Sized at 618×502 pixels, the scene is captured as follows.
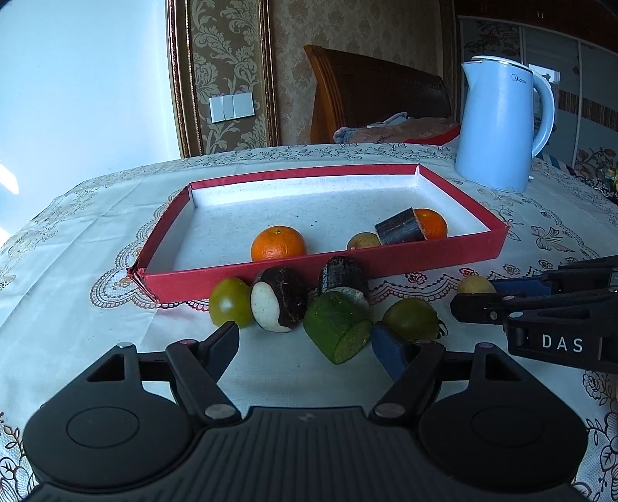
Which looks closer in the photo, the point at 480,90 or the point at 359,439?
the point at 359,439

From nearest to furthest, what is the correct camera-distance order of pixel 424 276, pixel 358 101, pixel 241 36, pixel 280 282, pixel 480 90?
pixel 280 282 < pixel 424 276 < pixel 480 90 < pixel 241 36 < pixel 358 101

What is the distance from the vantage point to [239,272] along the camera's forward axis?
0.193 m

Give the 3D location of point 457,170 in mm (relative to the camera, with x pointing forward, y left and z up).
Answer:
(470, -281, 160)

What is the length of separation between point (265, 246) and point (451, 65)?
10.719ft

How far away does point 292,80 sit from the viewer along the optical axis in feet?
3.569

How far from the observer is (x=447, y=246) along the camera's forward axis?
0.214m

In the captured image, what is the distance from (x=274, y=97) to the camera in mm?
1004

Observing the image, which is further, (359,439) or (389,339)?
(389,339)

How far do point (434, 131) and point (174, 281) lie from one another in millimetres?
1620

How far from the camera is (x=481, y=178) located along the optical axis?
419mm

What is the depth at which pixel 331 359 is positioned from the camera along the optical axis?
6.01 inches

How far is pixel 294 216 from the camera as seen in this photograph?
0.321 m

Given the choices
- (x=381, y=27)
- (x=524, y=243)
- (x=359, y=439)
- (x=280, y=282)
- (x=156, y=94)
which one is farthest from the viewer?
(x=381, y=27)

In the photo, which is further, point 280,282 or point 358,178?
point 358,178

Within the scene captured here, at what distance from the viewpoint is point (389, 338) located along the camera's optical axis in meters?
0.113

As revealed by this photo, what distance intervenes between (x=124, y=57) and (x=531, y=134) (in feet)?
3.449

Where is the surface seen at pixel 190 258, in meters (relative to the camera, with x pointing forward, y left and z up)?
(0.258, 0.109, -0.002)

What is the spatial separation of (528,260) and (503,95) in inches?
11.78

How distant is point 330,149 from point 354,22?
124.0 cm

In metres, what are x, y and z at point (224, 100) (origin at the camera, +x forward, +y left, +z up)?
(0.861, 0.282, 0.535)

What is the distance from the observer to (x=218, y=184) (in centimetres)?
34.6

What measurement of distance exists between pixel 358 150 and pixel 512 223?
1.251 feet
